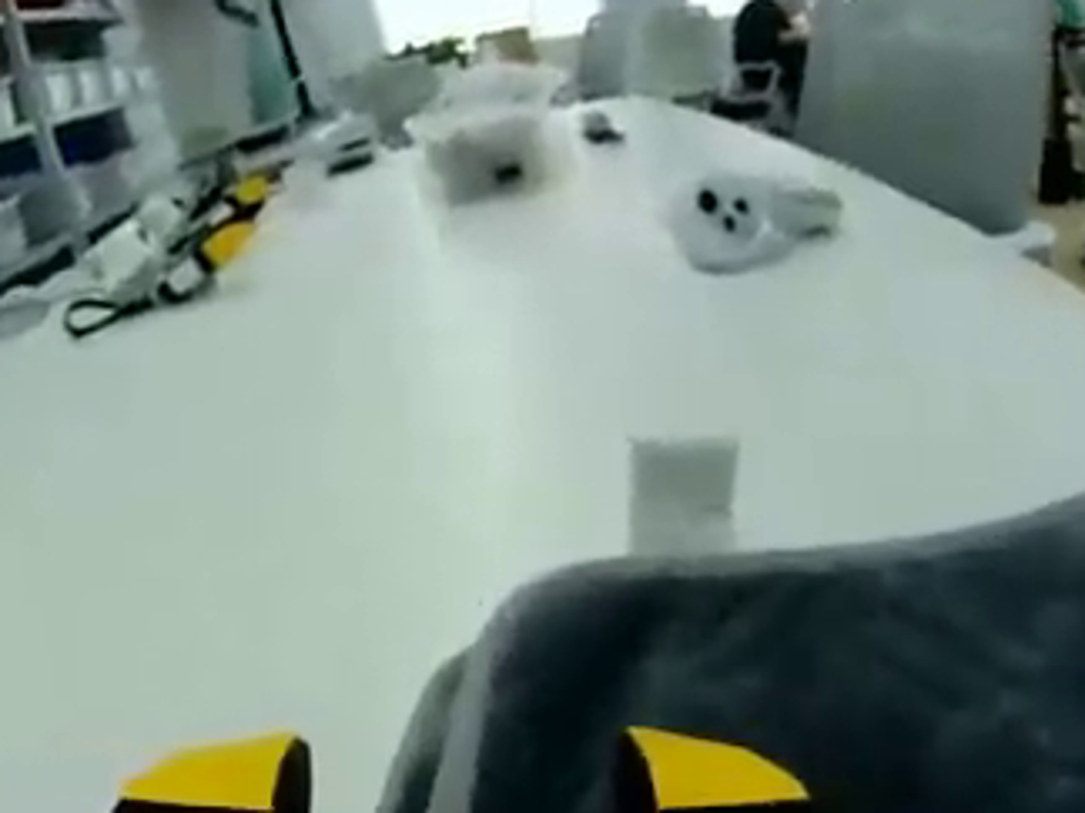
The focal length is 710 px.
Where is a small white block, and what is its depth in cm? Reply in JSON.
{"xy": [678, 490], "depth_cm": 17.6}
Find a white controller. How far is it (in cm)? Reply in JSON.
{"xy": [751, 219], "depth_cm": 39.5}
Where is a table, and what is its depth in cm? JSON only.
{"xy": [48, 567], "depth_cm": 29.2}
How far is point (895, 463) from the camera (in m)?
0.220
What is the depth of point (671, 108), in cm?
107.8
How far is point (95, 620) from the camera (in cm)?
24.9
